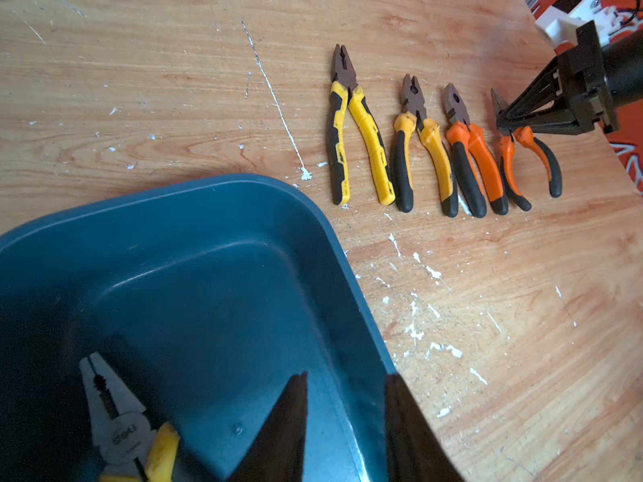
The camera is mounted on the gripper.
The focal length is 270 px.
depth reading for point (39,247) (centimetres): 13
estimated depth of point (237,129) (centimetres): 24
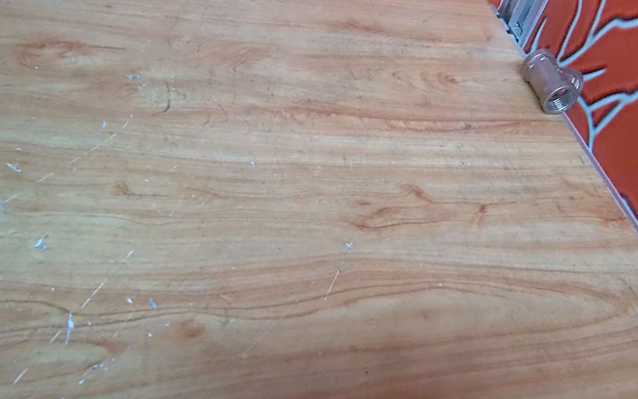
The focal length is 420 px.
depth reading for point (377,348) (centimetres): 19
estimated depth of point (399,131) (centimetres): 28
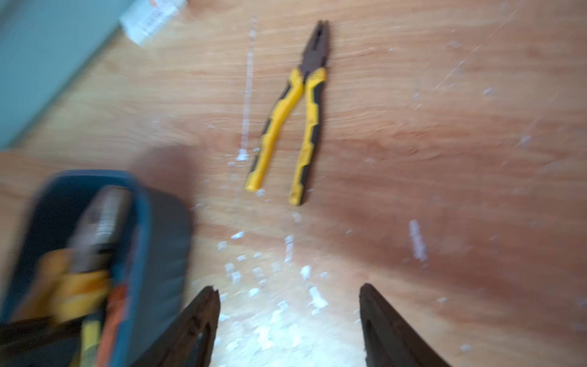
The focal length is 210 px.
depth reading for point (505,131) (centimetres): 16
estimated depth of point (498,198) (centimetres): 15
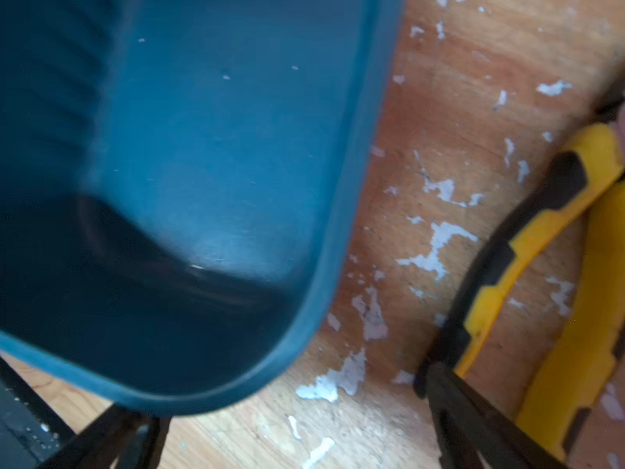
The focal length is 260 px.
depth reading for point (244,121) (centimetres): 13
estimated depth of point (380,434) (centimetres): 12
